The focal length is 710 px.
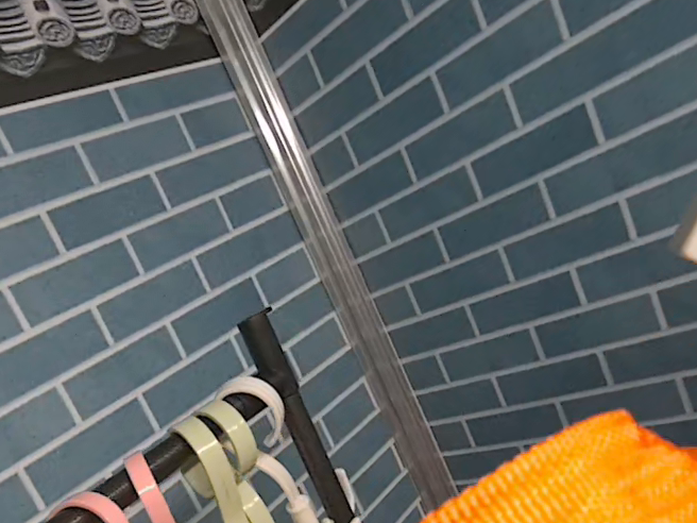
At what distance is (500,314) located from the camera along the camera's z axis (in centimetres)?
75.2

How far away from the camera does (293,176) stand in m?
0.835

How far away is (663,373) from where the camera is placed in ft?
2.199

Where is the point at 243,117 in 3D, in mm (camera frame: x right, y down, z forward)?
(-115, -136, 827)

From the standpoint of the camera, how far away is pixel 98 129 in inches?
27.21

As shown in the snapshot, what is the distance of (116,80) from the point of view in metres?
0.721

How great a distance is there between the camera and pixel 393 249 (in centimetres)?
80.8

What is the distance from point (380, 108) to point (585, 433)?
69.0 centimetres

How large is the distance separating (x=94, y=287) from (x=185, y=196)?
0.143 m

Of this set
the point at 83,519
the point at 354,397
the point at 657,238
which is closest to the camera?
the point at 83,519

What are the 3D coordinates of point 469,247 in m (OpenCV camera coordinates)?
(0.124, -0.006, 0.754)

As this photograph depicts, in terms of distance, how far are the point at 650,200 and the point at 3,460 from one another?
1.871 ft

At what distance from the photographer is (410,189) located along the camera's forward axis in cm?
77.4

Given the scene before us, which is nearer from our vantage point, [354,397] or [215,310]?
[215,310]

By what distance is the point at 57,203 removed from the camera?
0.640 meters

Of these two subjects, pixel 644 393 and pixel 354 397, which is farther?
pixel 354 397

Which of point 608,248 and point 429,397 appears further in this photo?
point 429,397

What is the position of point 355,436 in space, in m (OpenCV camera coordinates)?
(0.008, 0.197, 0.821)

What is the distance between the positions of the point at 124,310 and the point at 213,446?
0.327 m

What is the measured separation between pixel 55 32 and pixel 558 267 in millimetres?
498

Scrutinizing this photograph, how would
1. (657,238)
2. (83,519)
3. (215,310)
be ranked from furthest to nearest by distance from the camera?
(215,310)
(657,238)
(83,519)

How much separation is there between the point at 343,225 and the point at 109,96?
273mm

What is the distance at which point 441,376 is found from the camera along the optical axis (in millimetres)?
822
